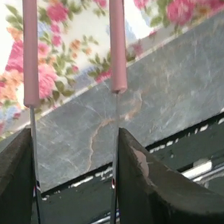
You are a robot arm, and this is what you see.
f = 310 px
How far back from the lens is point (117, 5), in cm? Estimated at 14.0 cm.
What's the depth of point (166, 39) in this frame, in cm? 28.9 cm, roughly.
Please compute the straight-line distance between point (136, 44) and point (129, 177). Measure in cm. About 21.5 cm, straight-line.
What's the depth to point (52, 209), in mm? Roughly 364 mm.
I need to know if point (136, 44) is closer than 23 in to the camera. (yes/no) yes
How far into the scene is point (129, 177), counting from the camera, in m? That's 0.098 m.
